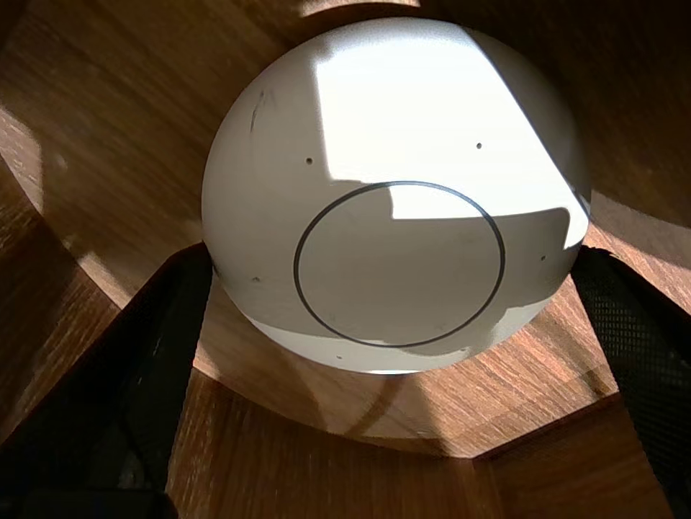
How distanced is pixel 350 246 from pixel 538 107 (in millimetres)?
44

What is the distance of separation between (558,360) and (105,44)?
197mm

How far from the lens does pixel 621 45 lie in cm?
12.1

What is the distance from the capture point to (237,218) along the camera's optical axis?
0.315 ft

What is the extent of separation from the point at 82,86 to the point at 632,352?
0.487 ft

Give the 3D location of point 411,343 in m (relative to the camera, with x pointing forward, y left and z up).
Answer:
(0.108, -0.015, -0.020)

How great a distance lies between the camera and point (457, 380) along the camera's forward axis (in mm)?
203

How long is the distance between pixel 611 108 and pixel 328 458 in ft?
0.60

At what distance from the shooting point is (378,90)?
0.08 m

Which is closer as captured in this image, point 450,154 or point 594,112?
point 450,154

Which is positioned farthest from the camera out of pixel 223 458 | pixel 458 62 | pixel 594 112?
pixel 223 458

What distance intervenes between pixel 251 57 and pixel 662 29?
0.346 ft

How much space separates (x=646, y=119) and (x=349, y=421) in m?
0.17

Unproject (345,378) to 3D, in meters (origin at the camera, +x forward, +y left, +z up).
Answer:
(0.203, 0.000, -0.052)

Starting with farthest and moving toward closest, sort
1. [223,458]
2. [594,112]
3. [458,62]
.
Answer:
[223,458] > [594,112] > [458,62]

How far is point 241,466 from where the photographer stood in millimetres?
189

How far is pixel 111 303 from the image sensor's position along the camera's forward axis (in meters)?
0.17

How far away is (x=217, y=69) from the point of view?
0.12 m

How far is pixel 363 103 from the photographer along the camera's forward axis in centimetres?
8.4

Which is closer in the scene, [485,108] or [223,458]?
[485,108]

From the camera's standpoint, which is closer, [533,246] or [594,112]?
[533,246]

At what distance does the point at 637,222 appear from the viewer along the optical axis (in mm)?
155

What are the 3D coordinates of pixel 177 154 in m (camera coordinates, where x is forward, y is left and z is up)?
(0.139, 0.051, 0.031)
